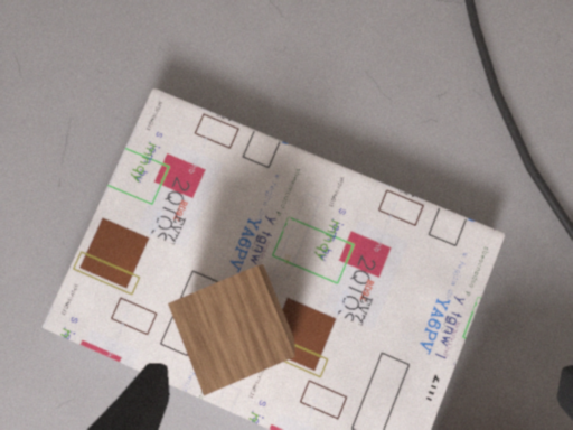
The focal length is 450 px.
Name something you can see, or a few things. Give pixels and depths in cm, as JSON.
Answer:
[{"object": "cube", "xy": [233, 329], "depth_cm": 17.7}, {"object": "book", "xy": [320, 251], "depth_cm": 21.8}]

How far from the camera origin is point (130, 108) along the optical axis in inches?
9.46

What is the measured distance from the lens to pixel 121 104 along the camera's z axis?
24.1 centimetres

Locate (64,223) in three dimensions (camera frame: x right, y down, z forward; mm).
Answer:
(-115, 4, 235)

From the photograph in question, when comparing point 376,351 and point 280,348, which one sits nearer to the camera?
point 280,348

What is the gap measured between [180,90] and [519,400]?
0.23 metres

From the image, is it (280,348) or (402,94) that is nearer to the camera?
(280,348)

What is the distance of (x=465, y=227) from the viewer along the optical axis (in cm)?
21.8

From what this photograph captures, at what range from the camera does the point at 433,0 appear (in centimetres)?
24.4

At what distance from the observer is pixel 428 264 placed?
217 millimetres

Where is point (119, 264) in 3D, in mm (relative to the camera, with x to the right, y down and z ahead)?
(-80, 24, 218)

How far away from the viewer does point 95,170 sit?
237 mm

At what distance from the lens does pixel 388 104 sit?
23.9cm

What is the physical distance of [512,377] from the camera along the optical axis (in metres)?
0.23

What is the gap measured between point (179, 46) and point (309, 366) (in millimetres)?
177

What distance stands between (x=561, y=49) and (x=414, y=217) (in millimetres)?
124

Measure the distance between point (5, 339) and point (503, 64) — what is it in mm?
294

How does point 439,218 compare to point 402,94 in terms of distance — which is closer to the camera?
point 439,218
